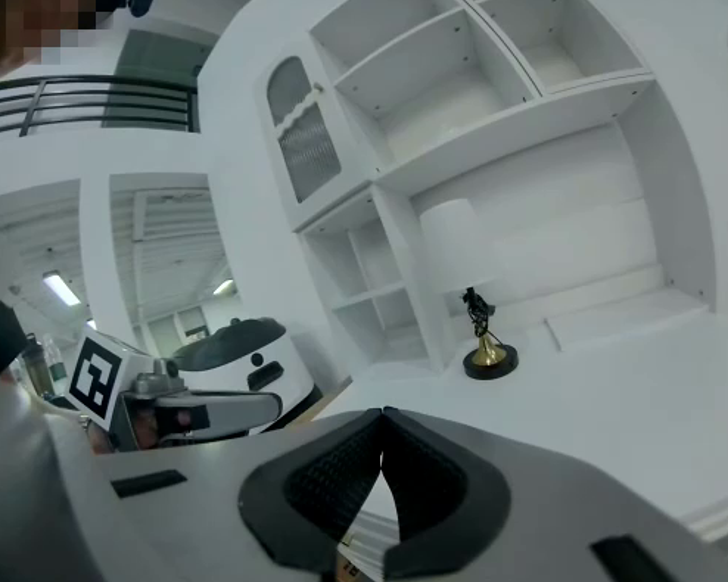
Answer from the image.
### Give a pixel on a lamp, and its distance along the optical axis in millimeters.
<481, 327>, 448 millimetres

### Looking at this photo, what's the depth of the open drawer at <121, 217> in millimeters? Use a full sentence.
This photo doesn't show any open drawer.

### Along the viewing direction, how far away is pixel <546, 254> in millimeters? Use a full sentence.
From where the picture was taken, pixel <546, 254> is about 515 millimetres away.

